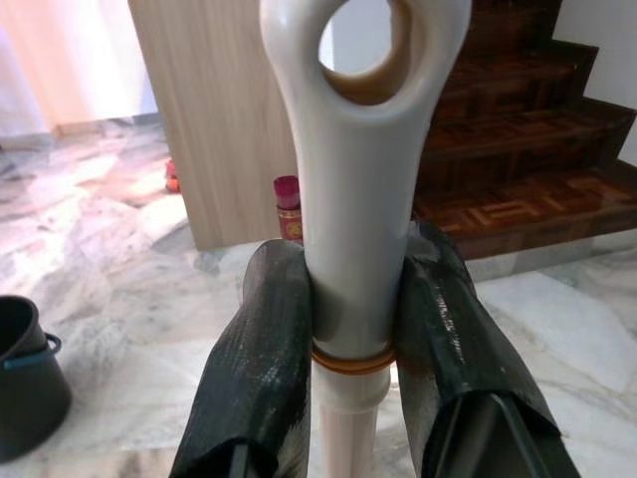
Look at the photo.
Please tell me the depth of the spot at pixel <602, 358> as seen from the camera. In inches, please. Approximately 38 in.
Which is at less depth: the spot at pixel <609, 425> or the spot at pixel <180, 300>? The spot at pixel <609, 425>.
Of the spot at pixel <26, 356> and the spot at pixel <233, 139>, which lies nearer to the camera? The spot at pixel <26, 356>.
